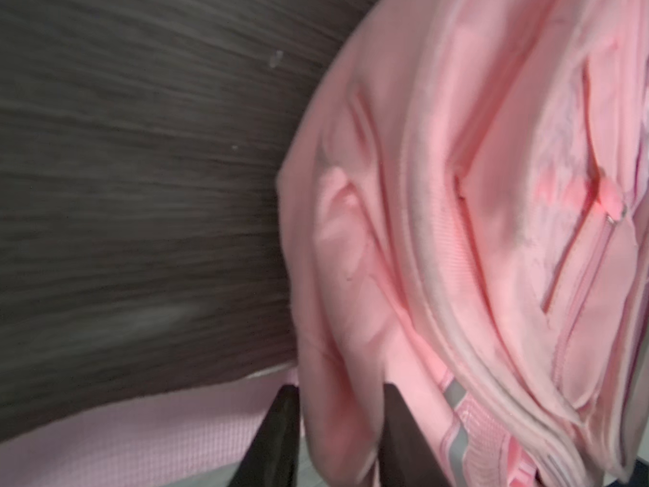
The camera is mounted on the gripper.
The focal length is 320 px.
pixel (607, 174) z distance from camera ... 6.2 inches
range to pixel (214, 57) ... 3.1 inches
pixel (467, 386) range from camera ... 4.9 inches
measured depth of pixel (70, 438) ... 3.3 inches
